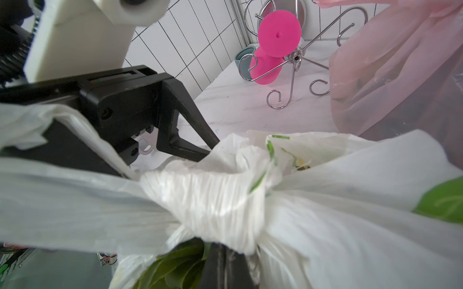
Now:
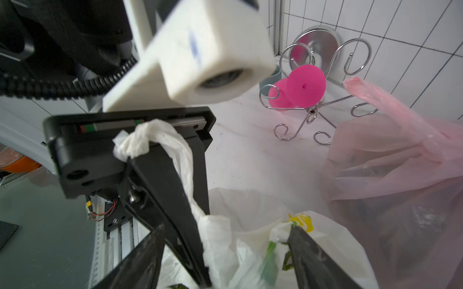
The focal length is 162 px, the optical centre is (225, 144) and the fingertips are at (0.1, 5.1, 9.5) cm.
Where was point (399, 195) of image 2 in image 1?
[432, 78]
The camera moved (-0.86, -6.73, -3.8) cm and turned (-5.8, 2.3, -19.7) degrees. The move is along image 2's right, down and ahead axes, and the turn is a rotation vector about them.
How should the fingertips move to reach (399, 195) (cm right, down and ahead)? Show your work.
Match in image 1: (432, 78)
Lens distortion: small, but non-square pixels can throw off triangulation
Depth ≈ 20.9 cm
Right of the camera ≈ 22.6 cm
Down from the camera ≈ 6.2 cm
From the fingertips = (right, down, depth) - fingertips = (22.6, 6.2, 20.9) - (0.1, 5.1, 9.5) = (22.5, 1.1, 11.4) cm
Between the fingers? no
